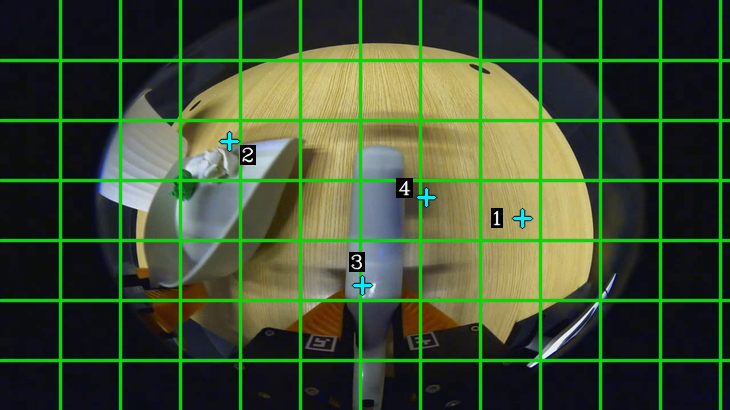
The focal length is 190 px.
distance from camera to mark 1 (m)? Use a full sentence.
Mark 1 is at a depth of 0.152 metres.

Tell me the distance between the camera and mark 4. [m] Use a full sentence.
Mark 4 lies at roughly 0.168 metres from the camera.

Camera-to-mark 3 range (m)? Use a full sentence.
The distance from the camera to mark 3 is 0.102 metres.

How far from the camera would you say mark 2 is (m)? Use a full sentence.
From the viewpoint of this photo, mark 2 is 0.200 metres away.

